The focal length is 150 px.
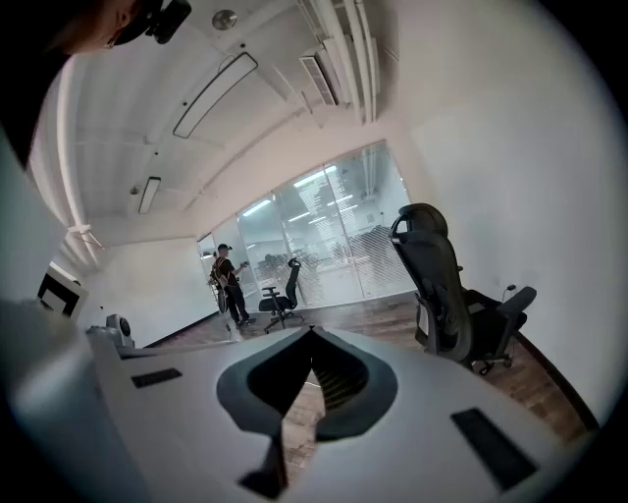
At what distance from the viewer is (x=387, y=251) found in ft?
6.836

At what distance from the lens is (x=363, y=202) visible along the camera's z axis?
2.118m

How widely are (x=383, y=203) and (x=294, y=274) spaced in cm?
172.0

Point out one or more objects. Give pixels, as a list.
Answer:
- black office chair (446, 286)

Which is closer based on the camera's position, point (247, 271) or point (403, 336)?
point (403, 336)

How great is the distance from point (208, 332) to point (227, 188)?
10.751ft

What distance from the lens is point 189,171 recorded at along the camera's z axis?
2.416 m

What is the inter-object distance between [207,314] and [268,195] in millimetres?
3714

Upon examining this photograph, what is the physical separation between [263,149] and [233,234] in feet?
6.438

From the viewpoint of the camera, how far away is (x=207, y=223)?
349.6cm

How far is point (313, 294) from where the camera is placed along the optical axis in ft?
8.617

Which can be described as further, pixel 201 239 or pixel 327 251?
pixel 201 239

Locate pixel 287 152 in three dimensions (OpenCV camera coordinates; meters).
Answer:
(-0.499, -1.807, 2.395)

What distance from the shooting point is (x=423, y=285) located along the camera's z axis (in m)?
0.719

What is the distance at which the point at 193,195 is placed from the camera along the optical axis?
323.7 cm

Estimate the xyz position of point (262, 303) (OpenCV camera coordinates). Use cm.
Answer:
(-76.0, 75.3, 204.6)

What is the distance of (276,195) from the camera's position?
103.66 inches

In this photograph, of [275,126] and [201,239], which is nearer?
[275,126]
